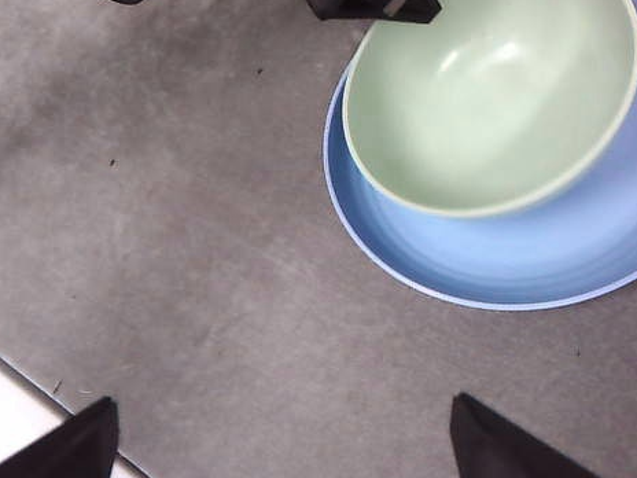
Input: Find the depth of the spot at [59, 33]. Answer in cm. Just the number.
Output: 49.6
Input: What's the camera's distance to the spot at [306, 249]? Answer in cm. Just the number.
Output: 36.9
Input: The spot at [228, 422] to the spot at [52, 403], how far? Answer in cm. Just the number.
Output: 12.7
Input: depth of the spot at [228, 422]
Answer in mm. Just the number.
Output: 347
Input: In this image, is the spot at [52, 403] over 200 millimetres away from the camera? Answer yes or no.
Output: yes
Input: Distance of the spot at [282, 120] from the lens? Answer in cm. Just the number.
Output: 40.4
